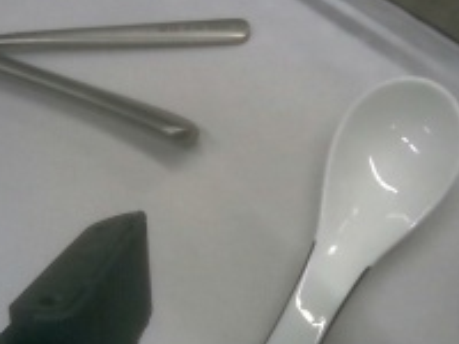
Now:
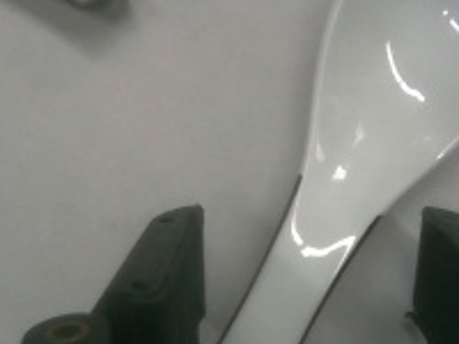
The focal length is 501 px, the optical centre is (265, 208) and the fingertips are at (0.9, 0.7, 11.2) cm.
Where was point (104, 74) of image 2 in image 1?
[180, 181]
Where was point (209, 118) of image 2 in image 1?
[251, 209]
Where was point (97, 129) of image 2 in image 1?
[173, 217]
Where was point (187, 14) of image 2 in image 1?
[237, 144]
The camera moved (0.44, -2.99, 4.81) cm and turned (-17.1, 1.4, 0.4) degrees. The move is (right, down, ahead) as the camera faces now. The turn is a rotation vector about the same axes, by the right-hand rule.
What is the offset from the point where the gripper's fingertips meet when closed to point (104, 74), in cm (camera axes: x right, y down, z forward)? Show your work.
Match in image 1: (180, 181)
Lens distortion: small
Without the rotation = (180, 181) rotated by (17.1, -1.4, -0.4) degrees = (161, 24)
Disparity in x = 161 - 104 = 57 px
Pixels from centre = 161 - 265 = -104 px
Depth = (focal length * move right - pixels from centre * move ahead) / disparity = (501 * 0.44 - (-104) * 4.81) / 57 = (220.44 - (-500.24)) / 57 = 720.68 / 57 = 12.6 cm
Right of the camera = (x - centre x) * depth / focal length = (104 - 265) * 12.6 / 501 = -4.0 cm
Down from the camera = (y - centre y) * depth / focal length = (74 - 208) * 12.6 / 501 = -3.4 cm
Offset = (right, down, depth) - fingertips = (-4.0, -3.4, 12.6) - (0.9, 0.7, 11.2) = (-4.9, -4.1, 1.4) cm
Would the fingertips close on that exact spot? no
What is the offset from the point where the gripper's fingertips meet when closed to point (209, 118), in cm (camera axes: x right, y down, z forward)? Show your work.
Match in image 1: (251, 209)
Lens distortion: small
Without the rotation = (251, 209) rotated by (17.1, -1.4, -0.4) degrees = (237, 55)
Disparity in y = 55 - 118 = -63 px
Pixels from centre = 55 - 208 = -153 px
Depth = (focal length * move down - pixels from centre * move ahead) / disparity = (501 * (-2.99) - (-153) * 4.81) / (-63) = (-1497.99 - (-735.93)) / (-63) = -762.06 / (-63) = 12.1 cm
Right of the camera = (x - centre x) * depth / focal length = (209 - 265) * 12.1 / 501 = -1.4 cm
Down from the camera = (y - centre y) * depth / focal length = (118 - 208) * 12.1 / 501 = -2.2 cm
Offset = (right, down, depth) - fingertips = (-1.4, -2.2, 12.1) - (0.9, 0.7, 11.2) = (-2.3, -2.9, 0.9) cm
Would the fingertips close on that exact spot? no
